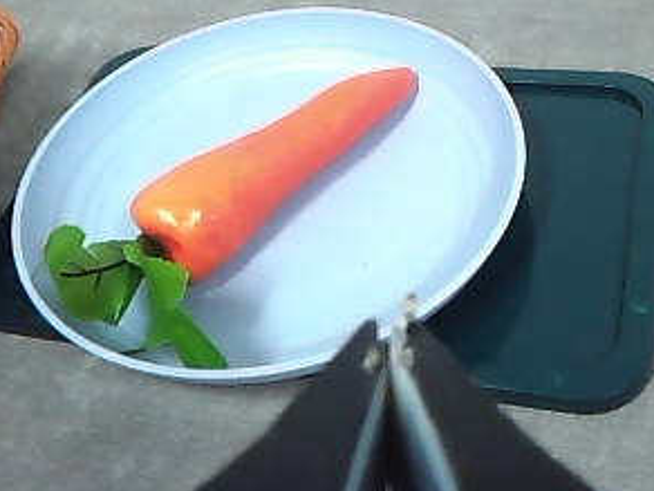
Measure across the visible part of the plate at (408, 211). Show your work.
Real size ≈ 19.8 cm
Edges: (37, 304), (499, 81)
Apparent size = sqrt((499 - 37)^2 + (304 - 81)^2) = 513 px
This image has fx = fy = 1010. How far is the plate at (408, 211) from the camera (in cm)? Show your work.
Depth = focal length * real size / apparent size = 1010 * 19.8 / 513 = 39.0 cm
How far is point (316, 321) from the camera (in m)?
0.371
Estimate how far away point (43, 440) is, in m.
0.359
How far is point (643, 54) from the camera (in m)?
0.468
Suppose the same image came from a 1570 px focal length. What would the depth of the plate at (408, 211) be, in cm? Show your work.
Depth = focal length * real size / apparent size = 1570 * 19.8 / 513 = 60.6 cm
